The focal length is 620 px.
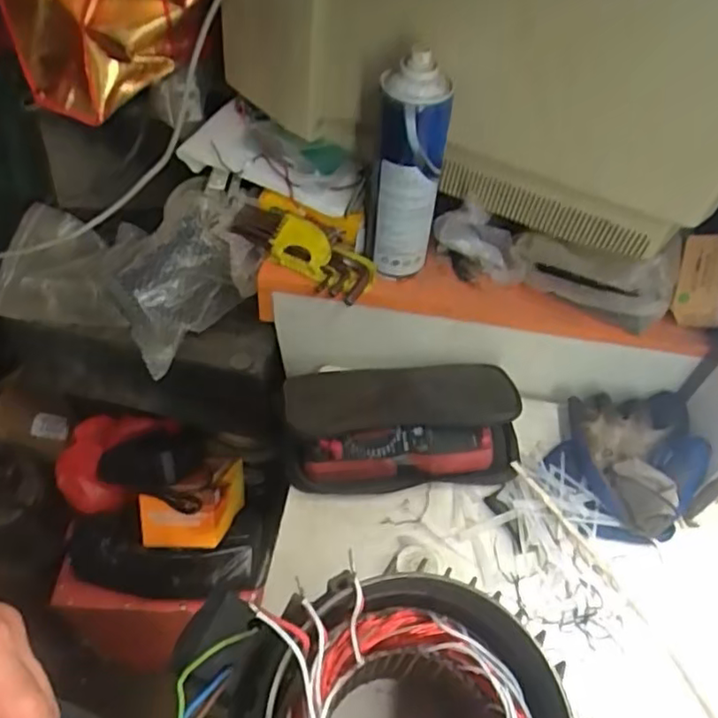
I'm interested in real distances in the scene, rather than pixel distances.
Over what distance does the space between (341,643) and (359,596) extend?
39 millimetres

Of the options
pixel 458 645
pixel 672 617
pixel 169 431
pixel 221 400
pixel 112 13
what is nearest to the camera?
pixel 458 645

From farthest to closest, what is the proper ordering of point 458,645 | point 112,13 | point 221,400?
point 221,400 > point 112,13 > point 458,645

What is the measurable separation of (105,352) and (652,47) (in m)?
0.670

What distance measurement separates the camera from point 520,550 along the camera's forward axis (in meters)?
0.583

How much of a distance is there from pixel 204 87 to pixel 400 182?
0.352 m

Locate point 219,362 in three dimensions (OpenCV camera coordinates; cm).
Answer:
(-16.4, 0.5, 72.5)

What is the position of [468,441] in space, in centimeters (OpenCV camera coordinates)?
(10.6, 8.0, 59.7)

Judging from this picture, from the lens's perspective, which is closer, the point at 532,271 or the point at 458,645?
the point at 458,645

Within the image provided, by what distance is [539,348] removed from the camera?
0.648 metres

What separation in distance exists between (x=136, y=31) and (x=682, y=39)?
1.698 ft

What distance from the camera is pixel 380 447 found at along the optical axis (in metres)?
0.605

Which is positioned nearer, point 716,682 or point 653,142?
point 716,682

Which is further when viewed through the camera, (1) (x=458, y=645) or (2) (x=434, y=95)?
(2) (x=434, y=95)

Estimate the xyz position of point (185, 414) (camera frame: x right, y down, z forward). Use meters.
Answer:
(-0.228, 0.073, 0.811)

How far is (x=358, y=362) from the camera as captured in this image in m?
0.706

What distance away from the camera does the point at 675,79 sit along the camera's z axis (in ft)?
1.885

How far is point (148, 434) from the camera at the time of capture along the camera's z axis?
881 millimetres

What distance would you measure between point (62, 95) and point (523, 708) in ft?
2.498

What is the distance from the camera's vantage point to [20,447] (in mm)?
1023

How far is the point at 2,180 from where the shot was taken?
3.714ft

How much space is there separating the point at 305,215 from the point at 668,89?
0.367 meters

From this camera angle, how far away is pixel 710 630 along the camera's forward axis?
0.562 meters
